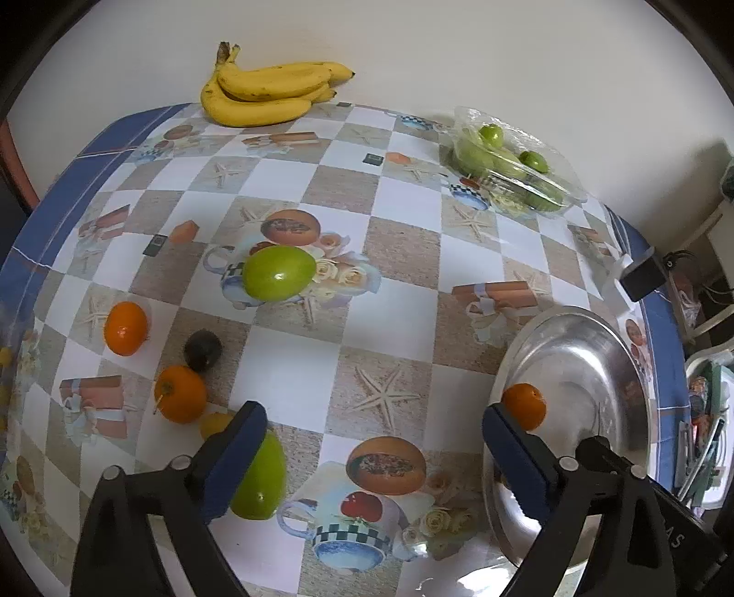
Q1. Estimate depth: point (366, 230). In cm, please. Return JSON.
A1. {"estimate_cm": 23.2}

Q2. What's the z-distance of point (287, 304) from the camera in cm? Return JSON.
A2. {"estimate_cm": 19.6}

Q3. What's the depth of point (390, 89) in this frame in cm? Return JSON.
A3. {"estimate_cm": 31.3}

Q4. Find the distance between point (423, 563) and the camera. In cm, please. Return JSON.
A4. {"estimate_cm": 13.7}

Q5. Depth-wise, point (529, 238) or point (572, 356): which comes first? Return JSON.
A5. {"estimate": "point (572, 356)"}

Q6. Estimate the camera's range to point (366, 154). In cm, please. Return JSON.
A6. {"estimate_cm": 27.7}

